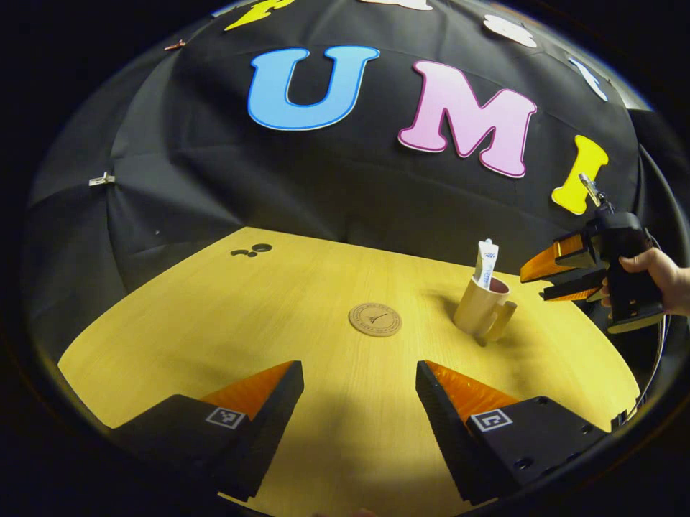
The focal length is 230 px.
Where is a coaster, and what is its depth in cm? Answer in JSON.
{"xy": [375, 320], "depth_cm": 35.5}
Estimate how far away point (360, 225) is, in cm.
62.2
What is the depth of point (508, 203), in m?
0.531
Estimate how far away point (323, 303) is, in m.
0.380
